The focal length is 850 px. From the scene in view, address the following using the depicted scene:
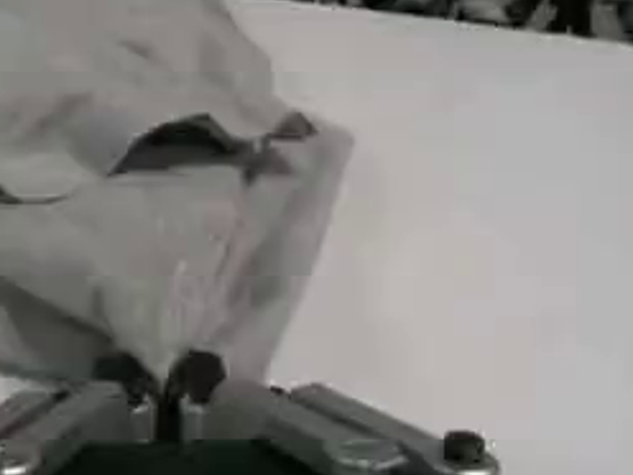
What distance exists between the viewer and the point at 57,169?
1.008ft

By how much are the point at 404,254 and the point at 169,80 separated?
0.148 meters

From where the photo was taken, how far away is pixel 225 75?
1.365 ft

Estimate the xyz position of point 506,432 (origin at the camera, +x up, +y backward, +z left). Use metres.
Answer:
(-0.055, -0.258, -0.052)

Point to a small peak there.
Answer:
(164, 317)

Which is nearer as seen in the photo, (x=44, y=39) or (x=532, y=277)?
(x=532, y=277)

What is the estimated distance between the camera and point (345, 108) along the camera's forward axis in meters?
0.430

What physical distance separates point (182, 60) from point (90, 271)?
211mm

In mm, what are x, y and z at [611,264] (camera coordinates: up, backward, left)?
(-9, -349, -108)

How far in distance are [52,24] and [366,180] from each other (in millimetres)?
209

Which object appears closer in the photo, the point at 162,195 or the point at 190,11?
the point at 162,195

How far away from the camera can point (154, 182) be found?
318 millimetres

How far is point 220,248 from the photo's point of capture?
0.290 m

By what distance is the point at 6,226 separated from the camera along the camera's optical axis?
261 millimetres

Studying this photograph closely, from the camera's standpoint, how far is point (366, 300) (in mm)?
297

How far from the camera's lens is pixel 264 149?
1.188 feet

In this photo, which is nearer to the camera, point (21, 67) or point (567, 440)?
point (567, 440)
